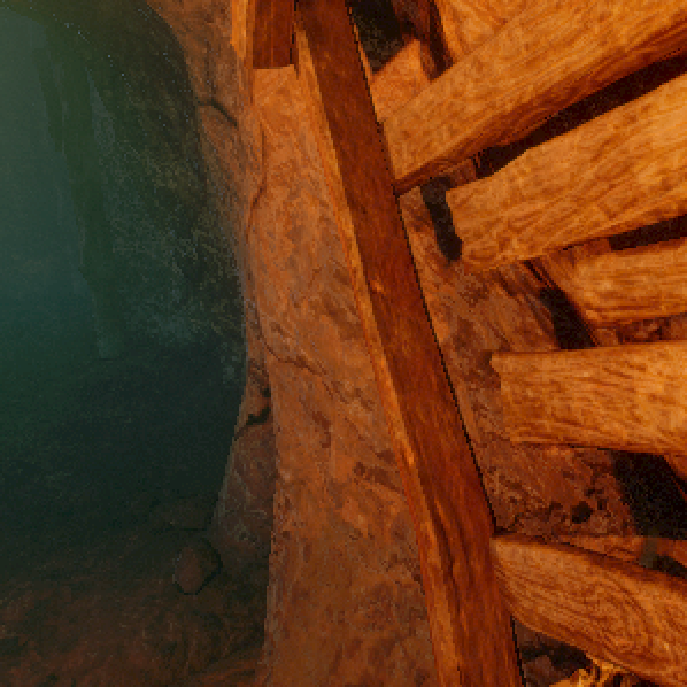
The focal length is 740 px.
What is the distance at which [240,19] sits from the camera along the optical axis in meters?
2.32

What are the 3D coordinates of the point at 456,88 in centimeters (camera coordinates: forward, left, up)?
(188, -30, 69)

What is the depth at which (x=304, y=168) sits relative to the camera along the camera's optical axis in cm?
383

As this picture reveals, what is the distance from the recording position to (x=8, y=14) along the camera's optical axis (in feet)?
32.7

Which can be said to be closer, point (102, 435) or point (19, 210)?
point (102, 435)

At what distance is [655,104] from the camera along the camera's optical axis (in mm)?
1296

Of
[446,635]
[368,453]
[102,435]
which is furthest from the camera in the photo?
[102,435]

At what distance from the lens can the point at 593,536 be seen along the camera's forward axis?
2.89m

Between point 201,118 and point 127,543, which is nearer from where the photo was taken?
point 201,118

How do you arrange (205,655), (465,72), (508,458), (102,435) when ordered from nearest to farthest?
(465,72)
(508,458)
(205,655)
(102,435)

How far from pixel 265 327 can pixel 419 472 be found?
243cm

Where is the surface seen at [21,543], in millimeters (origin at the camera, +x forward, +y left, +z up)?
(6575, 2430, -1439)

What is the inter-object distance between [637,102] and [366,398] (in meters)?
2.70

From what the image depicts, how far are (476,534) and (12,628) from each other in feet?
14.1

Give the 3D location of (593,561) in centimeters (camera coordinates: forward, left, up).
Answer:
(194, -64, -53)

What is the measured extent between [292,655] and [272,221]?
7.39ft

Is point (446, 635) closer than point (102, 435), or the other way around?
point (446, 635)

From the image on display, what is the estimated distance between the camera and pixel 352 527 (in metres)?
4.01

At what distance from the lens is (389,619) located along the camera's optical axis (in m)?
3.91

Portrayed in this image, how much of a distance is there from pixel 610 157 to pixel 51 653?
16.6ft

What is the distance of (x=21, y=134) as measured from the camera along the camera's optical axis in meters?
12.5

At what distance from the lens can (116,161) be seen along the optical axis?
1043 centimetres

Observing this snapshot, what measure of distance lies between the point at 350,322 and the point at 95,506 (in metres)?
3.92
